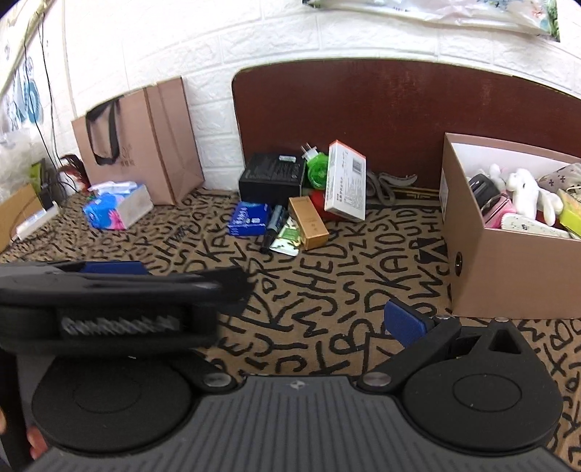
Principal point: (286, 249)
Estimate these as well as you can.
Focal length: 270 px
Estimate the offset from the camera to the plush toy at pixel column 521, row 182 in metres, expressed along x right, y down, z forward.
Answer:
(0.270, -0.063, 0.238)
